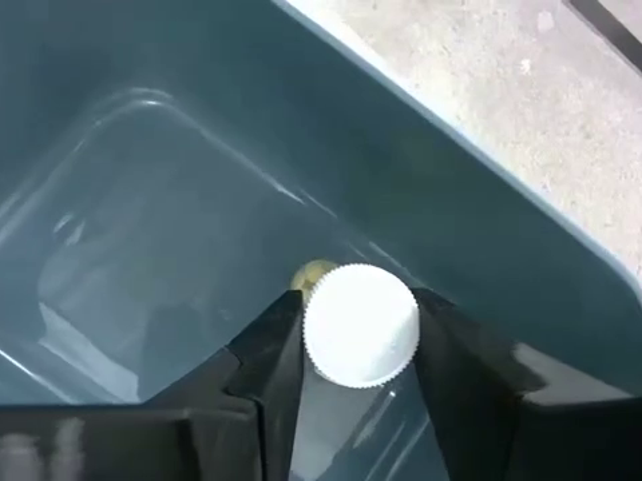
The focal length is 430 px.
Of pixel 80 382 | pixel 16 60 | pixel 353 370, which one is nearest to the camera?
pixel 353 370

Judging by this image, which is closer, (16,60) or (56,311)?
(16,60)

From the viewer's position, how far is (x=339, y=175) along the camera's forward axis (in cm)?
15.0

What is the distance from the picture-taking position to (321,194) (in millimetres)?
166

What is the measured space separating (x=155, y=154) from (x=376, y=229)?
8.9cm

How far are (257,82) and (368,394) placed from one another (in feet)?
0.386

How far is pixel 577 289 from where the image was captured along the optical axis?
0.113 meters

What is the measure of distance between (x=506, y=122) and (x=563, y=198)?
0.230 meters

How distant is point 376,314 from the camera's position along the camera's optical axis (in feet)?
0.326

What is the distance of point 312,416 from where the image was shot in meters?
0.162

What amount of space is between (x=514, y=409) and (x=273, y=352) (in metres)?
0.038

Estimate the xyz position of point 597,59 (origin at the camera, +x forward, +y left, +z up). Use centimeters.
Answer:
(109.3, -70.8, 46.4)

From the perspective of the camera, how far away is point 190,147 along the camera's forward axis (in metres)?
0.168

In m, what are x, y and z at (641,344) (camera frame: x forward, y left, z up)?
(0.103, -0.077, -0.025)

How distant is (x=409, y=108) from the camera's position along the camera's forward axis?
0.104 meters

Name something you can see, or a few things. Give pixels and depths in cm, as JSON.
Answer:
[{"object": "white cap", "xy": [360, 361], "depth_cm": 9.8}, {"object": "white-capped medicine bottle", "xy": [360, 325], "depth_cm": 9.9}]

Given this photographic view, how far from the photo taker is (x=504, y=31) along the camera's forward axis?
106.8cm

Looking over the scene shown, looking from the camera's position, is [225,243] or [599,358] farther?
[225,243]
